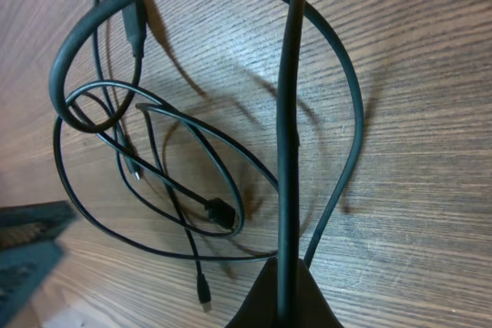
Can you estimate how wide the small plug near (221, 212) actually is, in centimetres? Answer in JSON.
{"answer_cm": 1.6}
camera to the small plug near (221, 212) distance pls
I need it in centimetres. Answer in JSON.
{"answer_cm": 20.7}
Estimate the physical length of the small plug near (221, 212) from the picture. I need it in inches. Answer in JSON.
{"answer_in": 0.9}
